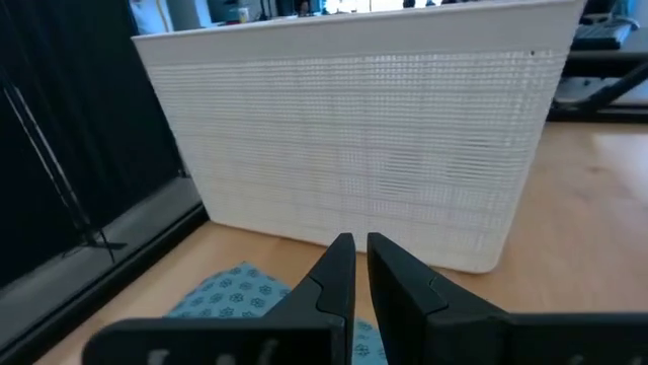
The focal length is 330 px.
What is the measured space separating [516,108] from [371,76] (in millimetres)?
98

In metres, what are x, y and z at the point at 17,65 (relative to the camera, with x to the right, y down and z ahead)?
(-1.480, -0.577, 1.556)

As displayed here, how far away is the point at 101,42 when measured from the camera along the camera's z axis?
1941mm

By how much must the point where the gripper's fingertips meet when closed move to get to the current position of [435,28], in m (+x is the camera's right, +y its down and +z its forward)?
(0.057, -0.115, 0.090)

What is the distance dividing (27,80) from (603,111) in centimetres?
225.1

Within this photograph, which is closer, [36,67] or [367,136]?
[367,136]

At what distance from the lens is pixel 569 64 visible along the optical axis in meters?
0.895

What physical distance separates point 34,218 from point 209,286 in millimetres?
1967

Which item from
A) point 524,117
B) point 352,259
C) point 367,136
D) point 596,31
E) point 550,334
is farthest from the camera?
point 596,31

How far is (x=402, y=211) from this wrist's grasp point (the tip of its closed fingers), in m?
0.185

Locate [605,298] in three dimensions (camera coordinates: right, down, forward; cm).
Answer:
(22.8, 9.2, 26.4)

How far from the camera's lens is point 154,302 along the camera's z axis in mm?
304

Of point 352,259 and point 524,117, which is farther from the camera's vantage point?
point 524,117

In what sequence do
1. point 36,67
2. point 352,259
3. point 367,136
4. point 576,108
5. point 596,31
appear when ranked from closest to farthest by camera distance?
1. point 352,259
2. point 367,136
3. point 576,108
4. point 596,31
5. point 36,67

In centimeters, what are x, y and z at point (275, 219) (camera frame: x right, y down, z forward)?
(-5.5, 3.6, 35.8)

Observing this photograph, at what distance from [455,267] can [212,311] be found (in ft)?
0.693

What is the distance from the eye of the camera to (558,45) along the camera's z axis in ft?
0.605

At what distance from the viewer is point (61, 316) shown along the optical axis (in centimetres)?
28.1

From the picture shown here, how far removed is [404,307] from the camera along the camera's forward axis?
0.069 meters

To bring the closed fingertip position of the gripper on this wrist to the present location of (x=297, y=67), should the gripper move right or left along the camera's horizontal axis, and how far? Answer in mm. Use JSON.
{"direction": "left", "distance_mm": 33}

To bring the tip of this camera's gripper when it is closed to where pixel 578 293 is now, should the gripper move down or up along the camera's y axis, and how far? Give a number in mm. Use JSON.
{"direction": "down", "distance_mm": 71}

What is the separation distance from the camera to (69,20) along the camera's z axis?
176.5 centimetres

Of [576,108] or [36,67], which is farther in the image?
[36,67]

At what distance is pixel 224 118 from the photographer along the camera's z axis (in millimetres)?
305

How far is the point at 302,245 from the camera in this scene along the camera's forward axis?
0.361 m

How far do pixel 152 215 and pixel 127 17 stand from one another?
1292 mm

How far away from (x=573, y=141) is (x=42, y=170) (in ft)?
7.148
